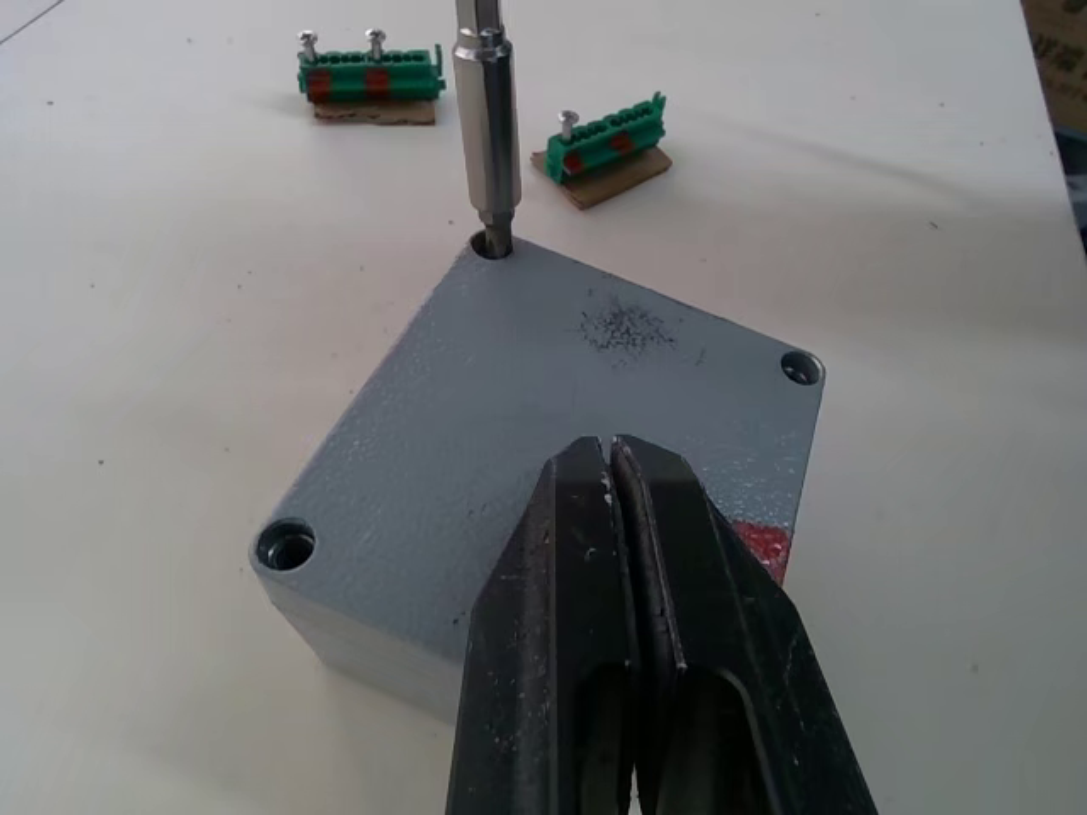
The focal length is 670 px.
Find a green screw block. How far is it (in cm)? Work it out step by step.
Position in the image: (342, 75)
Edge pixels: (299, 80), (440, 71)
Size in the image = sqrt((440 - 299)^2 + (80 - 71)^2) = 141 px
Actual size ≈ 4.6 cm
Distance from the camera = focal length * actual size / size in the image = 670 * 4.6 / 141 = 21.9 cm
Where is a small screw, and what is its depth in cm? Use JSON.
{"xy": [568, 118], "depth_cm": 20.3}
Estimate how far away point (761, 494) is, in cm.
10.7
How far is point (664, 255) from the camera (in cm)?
21.1
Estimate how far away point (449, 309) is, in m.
0.117
